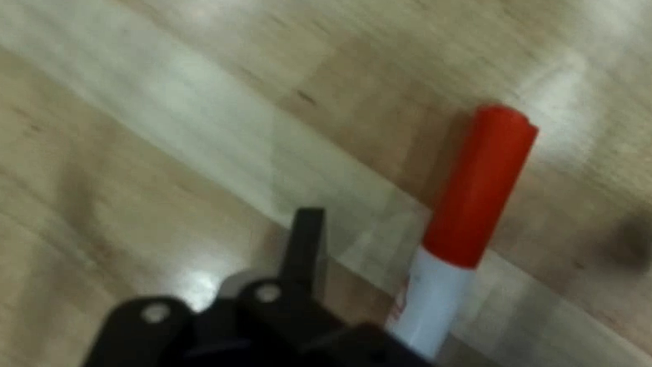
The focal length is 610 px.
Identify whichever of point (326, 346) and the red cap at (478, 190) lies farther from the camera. the red cap at (478, 190)
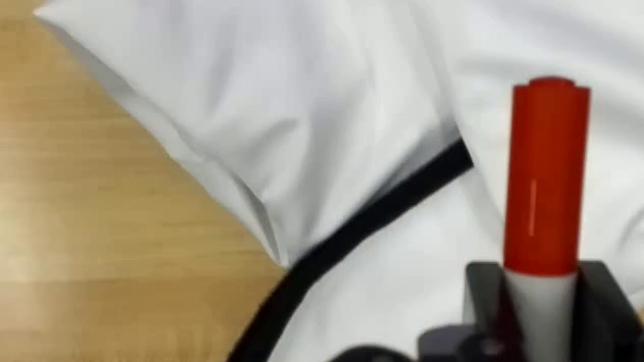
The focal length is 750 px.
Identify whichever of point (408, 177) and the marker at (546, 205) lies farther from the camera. point (408, 177)
